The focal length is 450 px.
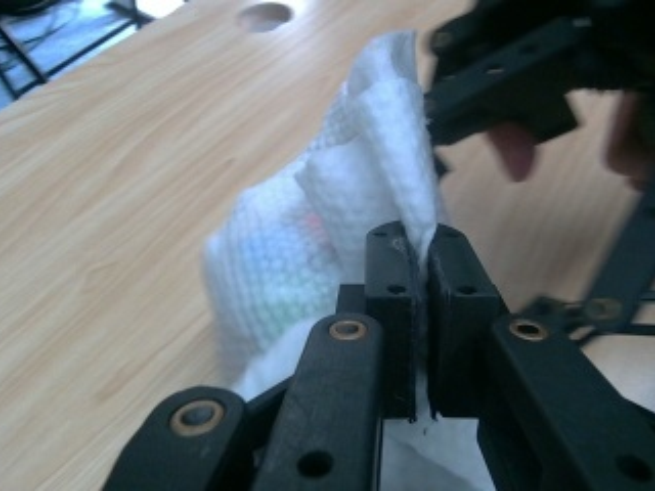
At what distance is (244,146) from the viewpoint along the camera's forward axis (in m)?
0.29

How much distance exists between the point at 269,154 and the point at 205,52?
0.14 meters

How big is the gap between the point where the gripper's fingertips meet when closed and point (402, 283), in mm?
37

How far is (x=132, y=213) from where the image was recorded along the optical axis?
273 millimetres

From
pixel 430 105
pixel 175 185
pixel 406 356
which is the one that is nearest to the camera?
pixel 406 356

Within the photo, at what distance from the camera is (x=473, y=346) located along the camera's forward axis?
72mm

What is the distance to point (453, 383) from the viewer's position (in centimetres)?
7.5

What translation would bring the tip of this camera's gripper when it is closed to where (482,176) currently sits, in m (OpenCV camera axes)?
(0.070, -0.048, 0.141)

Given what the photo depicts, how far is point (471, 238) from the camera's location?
23.0 centimetres

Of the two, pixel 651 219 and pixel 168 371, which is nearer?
pixel 651 219

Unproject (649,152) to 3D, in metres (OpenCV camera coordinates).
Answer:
(0.108, -0.031, 0.138)

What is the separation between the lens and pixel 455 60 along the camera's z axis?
138mm

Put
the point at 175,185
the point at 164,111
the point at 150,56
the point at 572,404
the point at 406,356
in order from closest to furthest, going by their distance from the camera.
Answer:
the point at 572,404, the point at 406,356, the point at 175,185, the point at 164,111, the point at 150,56

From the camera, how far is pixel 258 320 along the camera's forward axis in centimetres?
12.1

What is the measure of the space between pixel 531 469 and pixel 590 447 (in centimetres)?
2.0

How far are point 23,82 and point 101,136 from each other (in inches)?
47.39

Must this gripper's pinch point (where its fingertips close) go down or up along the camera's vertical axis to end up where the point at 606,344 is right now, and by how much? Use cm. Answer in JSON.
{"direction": "down", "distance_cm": 3.7}

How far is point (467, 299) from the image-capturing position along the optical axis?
0.07 meters

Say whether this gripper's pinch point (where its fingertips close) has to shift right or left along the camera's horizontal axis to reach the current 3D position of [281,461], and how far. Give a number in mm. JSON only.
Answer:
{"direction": "left", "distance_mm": 26}

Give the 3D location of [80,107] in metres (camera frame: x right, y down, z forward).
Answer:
(-0.179, -0.101, 0.342)

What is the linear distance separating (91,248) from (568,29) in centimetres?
25.3

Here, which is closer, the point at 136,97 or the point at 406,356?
the point at 406,356

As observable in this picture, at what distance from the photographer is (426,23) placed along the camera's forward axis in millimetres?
353

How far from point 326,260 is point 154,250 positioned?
166 mm

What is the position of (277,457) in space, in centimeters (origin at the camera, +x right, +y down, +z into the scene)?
(-0.5, 2.3, 4.9)

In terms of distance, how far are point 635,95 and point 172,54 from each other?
0.34 meters

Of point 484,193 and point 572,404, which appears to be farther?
point 484,193
